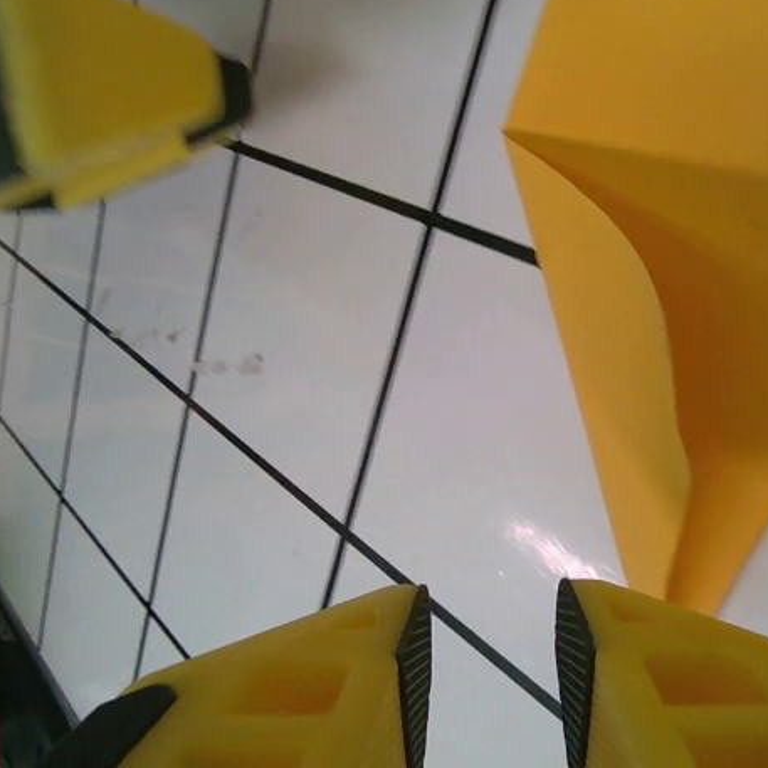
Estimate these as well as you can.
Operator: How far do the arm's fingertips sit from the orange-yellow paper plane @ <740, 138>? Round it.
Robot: Roughly 10 cm
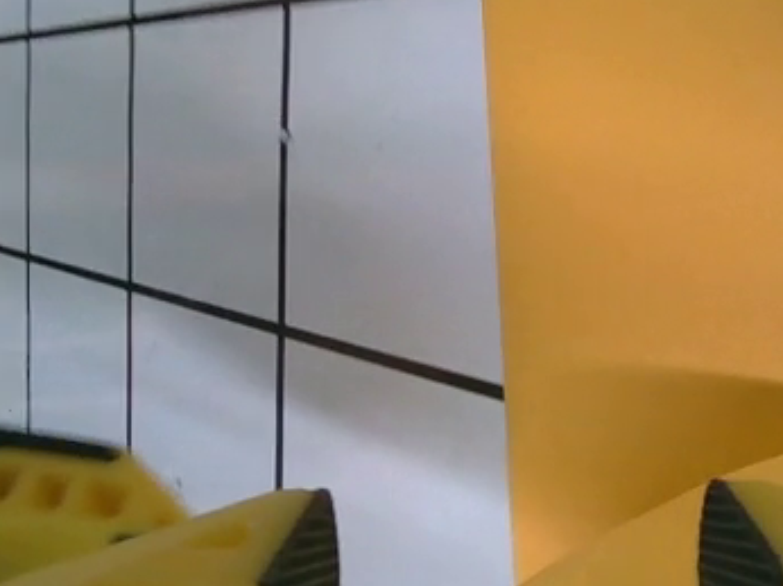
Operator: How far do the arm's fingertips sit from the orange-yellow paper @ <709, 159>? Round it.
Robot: Roughly 10 cm
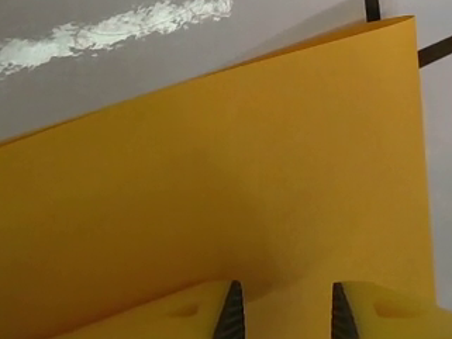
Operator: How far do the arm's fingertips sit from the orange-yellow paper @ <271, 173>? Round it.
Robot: Roughly 2 cm
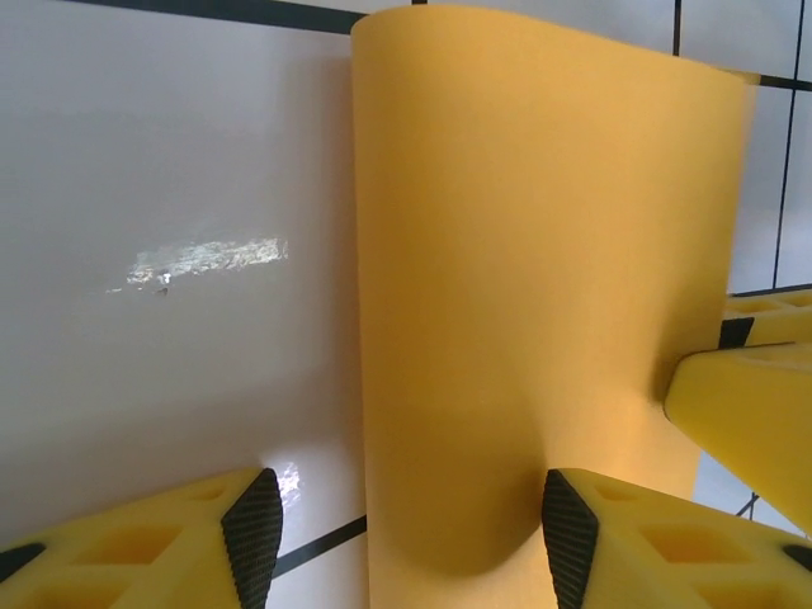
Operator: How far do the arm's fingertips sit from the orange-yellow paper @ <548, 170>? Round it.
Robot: Roughly 6 cm
